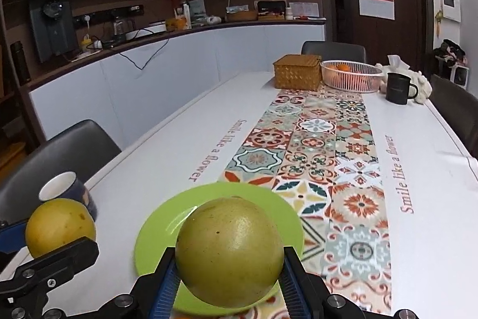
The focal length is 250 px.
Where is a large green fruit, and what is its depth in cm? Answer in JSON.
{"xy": [229, 246], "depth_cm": 8.6}
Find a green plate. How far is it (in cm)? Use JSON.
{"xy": [158, 233], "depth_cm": 34.6}
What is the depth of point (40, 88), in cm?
73.0
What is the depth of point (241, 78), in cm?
105.2
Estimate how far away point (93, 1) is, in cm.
116.1
